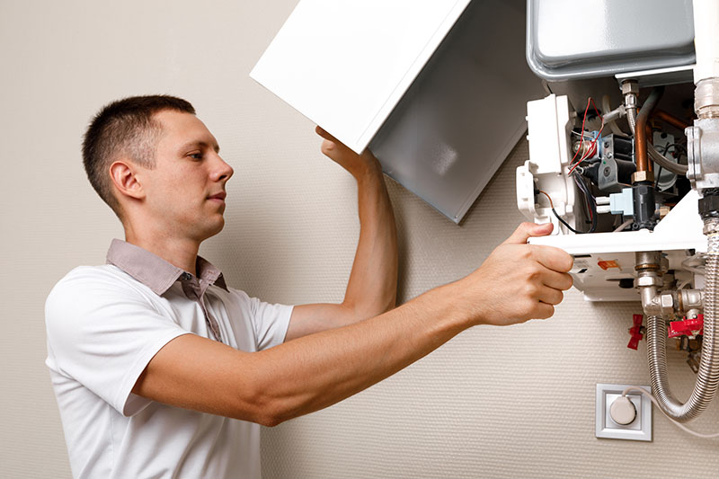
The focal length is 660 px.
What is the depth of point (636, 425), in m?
1.15
